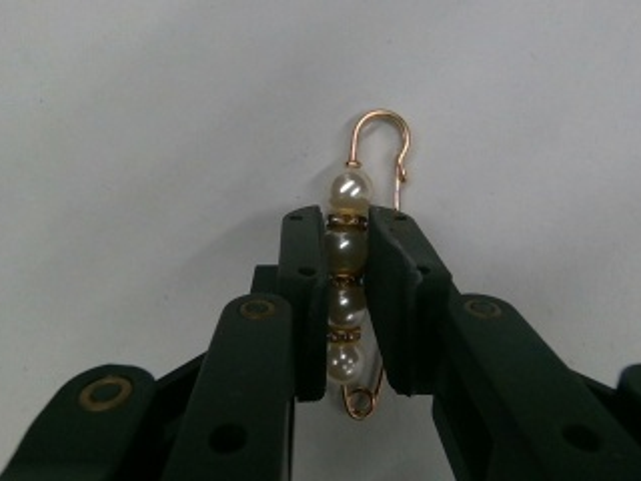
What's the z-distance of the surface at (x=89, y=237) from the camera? 11.4 centimeters
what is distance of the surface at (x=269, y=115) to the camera 11.0 centimeters
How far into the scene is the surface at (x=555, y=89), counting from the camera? 10.6 centimeters
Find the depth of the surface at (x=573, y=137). 10.7 centimeters
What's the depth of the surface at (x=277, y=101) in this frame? 11.0 centimeters
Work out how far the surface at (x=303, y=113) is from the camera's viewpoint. 11.0 centimeters
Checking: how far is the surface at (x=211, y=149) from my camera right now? 11.1 centimeters
